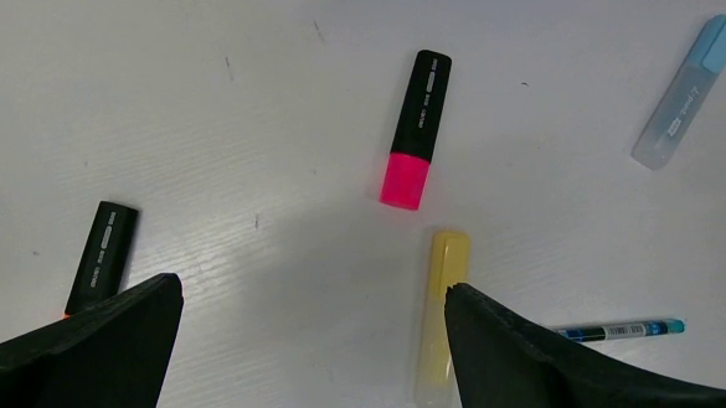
Prompt: How much do the fingers need to go left or right to get in line with the pen? Roughly is fine. Write numbers in words.
Response: Right by eight inches.

Prompt: How far is the pen in front of your fingers, counting only the direction they point? Roughly is fine. Write numbers in words.
Response: Three inches.

Prompt: Determine whether the pink marker near (416, 133) or the light blue marker near (680, 96) is closer to the gripper's fingertip.
Response: The pink marker.

